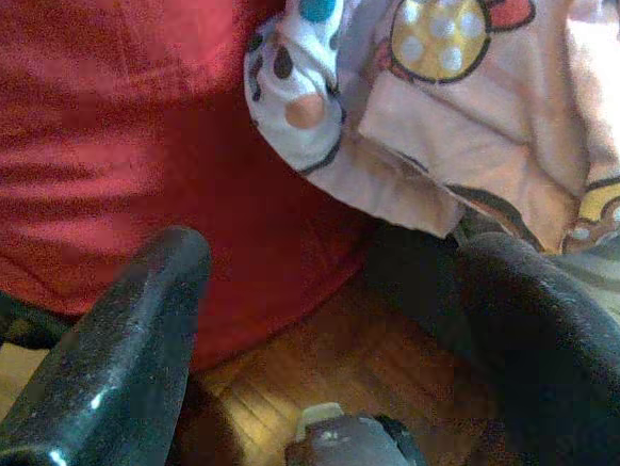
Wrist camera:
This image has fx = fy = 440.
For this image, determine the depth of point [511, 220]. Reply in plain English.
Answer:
Measured from the camera, point [511, 220] is 256 millimetres away.
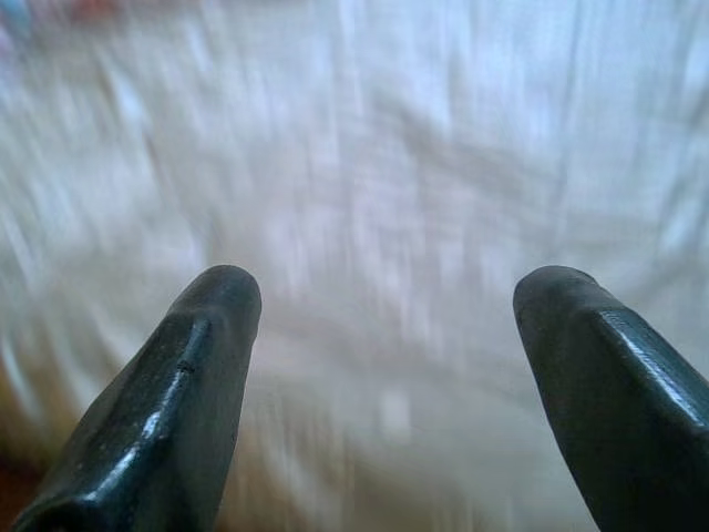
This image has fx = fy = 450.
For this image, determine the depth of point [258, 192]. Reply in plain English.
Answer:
Measured from the camera, point [258, 192] is 410 millimetres away.
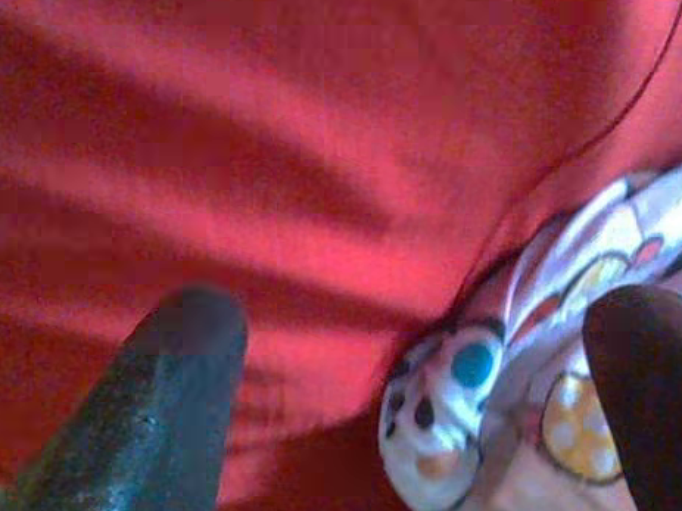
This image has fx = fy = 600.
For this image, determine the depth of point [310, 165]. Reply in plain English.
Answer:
Measured from the camera, point [310, 165] is 152 millimetres away.
